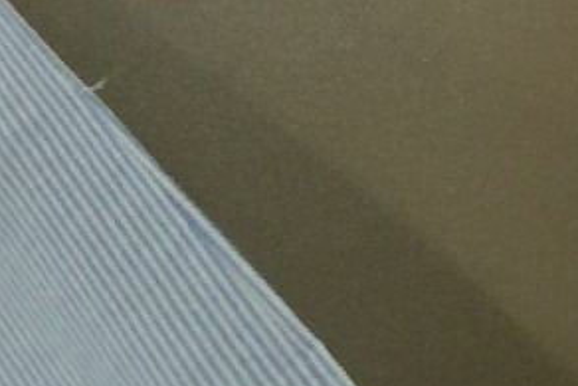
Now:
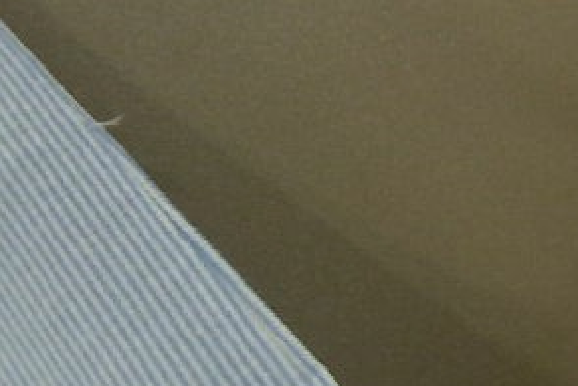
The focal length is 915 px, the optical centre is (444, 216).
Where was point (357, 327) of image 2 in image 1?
[392, 360]
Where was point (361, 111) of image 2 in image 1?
[401, 135]
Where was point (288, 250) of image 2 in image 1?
[321, 277]
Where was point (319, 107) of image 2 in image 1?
[358, 130]
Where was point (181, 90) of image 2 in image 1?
[217, 112]
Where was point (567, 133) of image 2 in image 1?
out of view
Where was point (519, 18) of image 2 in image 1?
[568, 40]
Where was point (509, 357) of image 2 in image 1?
out of view
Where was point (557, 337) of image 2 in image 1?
out of view
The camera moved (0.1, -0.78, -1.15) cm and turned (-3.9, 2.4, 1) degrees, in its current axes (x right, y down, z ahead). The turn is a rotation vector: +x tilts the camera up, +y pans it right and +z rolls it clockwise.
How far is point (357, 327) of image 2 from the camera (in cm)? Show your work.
In image 1: (392, 360)
Lens distortion: small
With the camera's turn undone = (392, 360) rotated by (3.9, -2.4, -1) degrees = (356, 298)
Shift in y = 298 - 327 = -29 px
Pixels from centre = 298 - 216 = 82 px
Depth = (focal length * move down - pixels from centre * move ahead) / shift = (915 * (-0.78) - 82 * (-1.15)) / (-29) = (-713.7 - (-94.3)) / (-29) = -619.4 / (-29) = 21.4 cm
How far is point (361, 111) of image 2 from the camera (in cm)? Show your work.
In image 1: (401, 135)
Lens distortion: small
With the camera's turn undone = (401, 135) rotated by (3.9, -2.4, -1) degrees = (360, 73)
Shift in y = 73 - 111 = -38 px
Pixels from centre = 73 - 216 = -143 px
Depth = (focal length * move down - pixels from centre * move ahead) / shift = (915 * (-0.78) - (-143) * (-1.15)) / (-38) = (-713.7 - 164.45) / (-38) = -878.15 / (-38) = 23.1 cm
